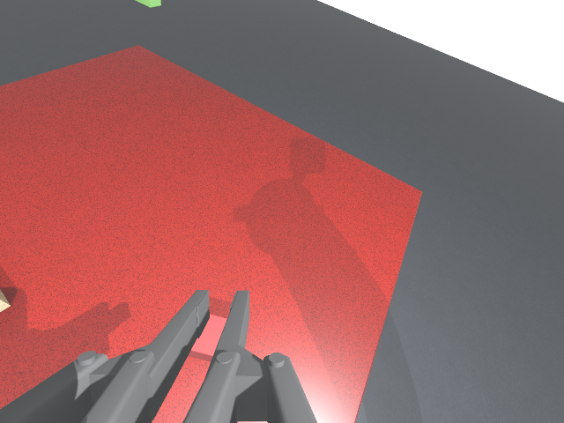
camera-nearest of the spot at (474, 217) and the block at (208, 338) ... the block at (208, 338)
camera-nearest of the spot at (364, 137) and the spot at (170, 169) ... the spot at (170, 169)
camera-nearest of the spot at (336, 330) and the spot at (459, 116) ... the spot at (336, 330)
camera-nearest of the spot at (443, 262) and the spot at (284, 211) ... the spot at (284, 211)
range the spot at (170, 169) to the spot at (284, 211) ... 24.5 cm
